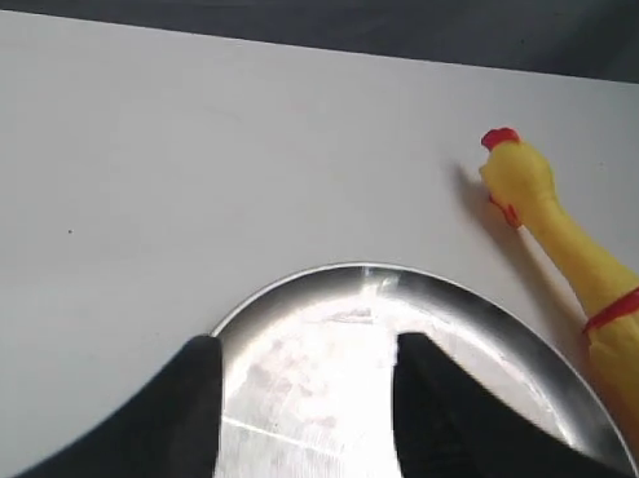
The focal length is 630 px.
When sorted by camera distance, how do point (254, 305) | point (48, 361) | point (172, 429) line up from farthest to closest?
1. point (254, 305)
2. point (48, 361)
3. point (172, 429)

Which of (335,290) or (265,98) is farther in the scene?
(265,98)

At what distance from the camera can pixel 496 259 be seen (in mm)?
460

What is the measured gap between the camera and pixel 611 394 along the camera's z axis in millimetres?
415

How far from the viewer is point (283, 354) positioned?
0.360 meters

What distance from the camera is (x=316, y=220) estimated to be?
43.1 cm

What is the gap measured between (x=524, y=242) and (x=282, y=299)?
207 millimetres

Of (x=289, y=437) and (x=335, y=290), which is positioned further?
(x=335, y=290)

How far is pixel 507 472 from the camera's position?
71mm

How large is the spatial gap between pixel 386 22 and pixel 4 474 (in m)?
0.934

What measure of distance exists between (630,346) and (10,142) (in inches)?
15.44

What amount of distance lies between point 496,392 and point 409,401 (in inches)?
11.79

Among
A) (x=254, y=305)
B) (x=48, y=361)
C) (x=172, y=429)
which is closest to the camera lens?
(x=172, y=429)

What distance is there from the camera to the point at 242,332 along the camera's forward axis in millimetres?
352

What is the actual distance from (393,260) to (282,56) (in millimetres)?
213

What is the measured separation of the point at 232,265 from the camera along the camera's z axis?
38.8cm

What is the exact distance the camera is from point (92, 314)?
34.2 cm

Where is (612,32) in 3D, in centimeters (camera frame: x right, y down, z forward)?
(52.8, -37.2, 117.2)

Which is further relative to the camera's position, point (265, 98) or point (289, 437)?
point (265, 98)

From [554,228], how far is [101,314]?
0.293 metres

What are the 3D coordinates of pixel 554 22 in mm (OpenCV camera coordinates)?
(410, -379, 1131)

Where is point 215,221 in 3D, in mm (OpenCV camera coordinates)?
(-67, -11, 405)

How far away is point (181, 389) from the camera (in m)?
0.092
